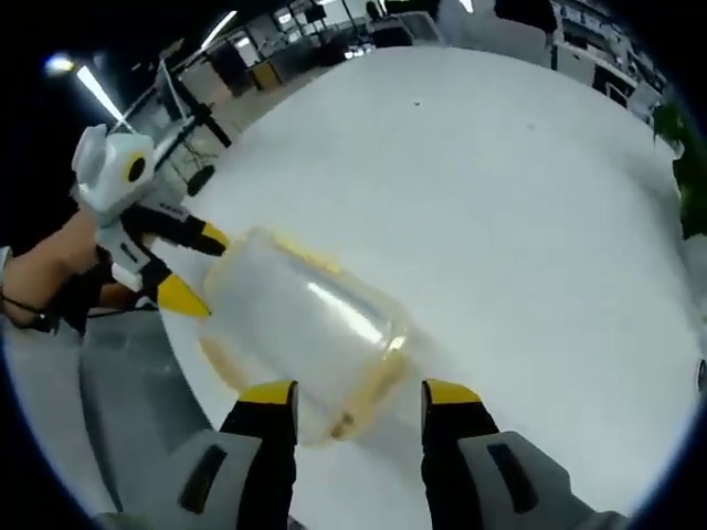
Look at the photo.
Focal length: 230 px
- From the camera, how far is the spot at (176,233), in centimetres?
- 18.6 centimetres
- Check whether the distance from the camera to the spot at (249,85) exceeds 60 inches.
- Yes
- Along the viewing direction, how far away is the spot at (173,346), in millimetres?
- 275 millimetres
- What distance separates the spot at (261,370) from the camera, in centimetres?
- 21.5 centimetres
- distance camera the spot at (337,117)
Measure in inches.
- 15.6 inches
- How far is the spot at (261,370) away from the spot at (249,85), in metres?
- 5.931 metres
